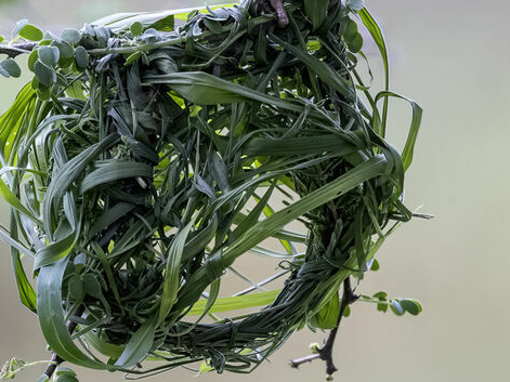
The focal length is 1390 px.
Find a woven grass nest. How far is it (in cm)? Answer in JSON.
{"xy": [198, 181], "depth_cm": 40.5}
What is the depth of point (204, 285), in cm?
40.7
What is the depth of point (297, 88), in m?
0.44
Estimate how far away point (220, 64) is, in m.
0.41
